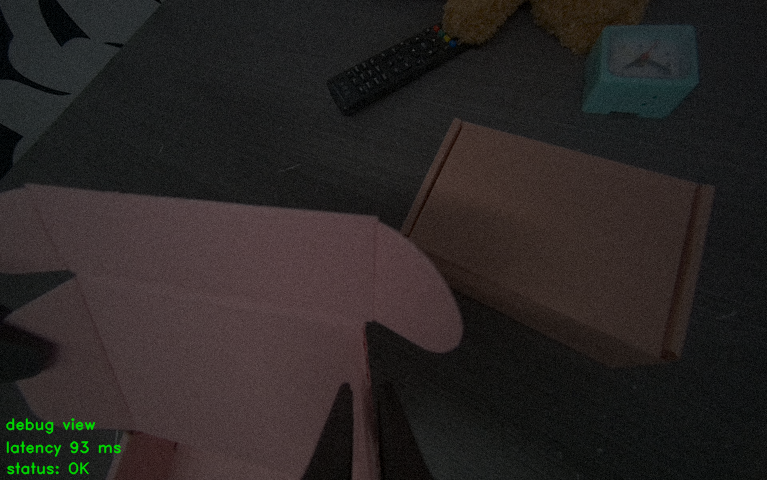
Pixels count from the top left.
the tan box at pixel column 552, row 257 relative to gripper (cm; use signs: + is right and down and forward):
+11, -1, +7
